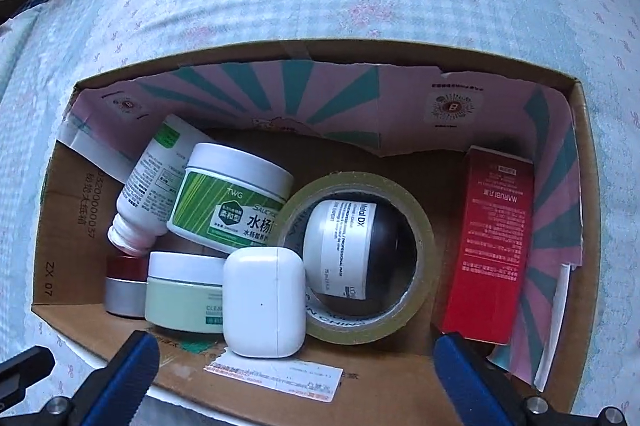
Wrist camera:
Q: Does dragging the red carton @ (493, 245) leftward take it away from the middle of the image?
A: no
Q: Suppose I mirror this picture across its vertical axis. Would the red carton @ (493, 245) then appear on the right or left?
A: left
